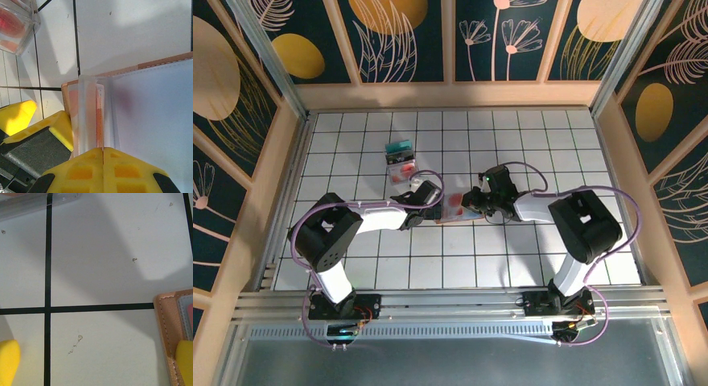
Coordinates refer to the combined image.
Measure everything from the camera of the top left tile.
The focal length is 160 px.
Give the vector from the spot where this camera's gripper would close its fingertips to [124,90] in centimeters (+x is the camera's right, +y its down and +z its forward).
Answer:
(1.5, -4.0, 1.3)

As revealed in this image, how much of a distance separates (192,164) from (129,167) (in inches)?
1.35

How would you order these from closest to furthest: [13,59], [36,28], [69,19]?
[69,19]
[36,28]
[13,59]

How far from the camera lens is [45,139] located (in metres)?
0.130

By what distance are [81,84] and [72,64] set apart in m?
0.048

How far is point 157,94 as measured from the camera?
0.089 meters

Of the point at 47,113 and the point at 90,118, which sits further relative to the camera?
the point at 47,113

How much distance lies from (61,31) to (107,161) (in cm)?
14.3

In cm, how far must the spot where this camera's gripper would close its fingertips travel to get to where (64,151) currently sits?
6.0

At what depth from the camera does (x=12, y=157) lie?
114 mm

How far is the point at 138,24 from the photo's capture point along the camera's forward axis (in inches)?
3.88

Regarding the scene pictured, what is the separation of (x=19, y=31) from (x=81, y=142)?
0.601ft

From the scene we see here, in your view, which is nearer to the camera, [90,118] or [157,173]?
[157,173]

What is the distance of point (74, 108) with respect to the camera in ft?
0.464

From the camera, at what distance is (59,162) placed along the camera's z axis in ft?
0.454

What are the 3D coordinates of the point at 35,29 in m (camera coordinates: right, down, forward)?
(-0.081, -0.089, 0.212)

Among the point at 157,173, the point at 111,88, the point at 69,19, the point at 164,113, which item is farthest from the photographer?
the point at 69,19

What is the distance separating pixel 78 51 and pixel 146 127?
9.4 centimetres

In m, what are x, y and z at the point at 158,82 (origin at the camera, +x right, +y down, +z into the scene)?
(0.034, -0.007, 0.087)

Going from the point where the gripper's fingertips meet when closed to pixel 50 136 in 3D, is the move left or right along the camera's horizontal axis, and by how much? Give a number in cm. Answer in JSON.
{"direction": "left", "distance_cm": 4.2}

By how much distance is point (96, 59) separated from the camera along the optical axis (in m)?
0.132

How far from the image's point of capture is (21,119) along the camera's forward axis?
0.232m

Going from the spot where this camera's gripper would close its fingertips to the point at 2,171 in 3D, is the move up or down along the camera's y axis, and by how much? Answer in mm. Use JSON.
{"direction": "down", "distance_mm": 19}

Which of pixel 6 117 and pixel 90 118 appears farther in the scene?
pixel 6 117

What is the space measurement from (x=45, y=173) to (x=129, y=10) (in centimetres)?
10.4

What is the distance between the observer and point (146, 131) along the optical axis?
0.312ft

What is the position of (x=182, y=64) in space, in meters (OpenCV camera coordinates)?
(0.042, -0.015, 0.076)
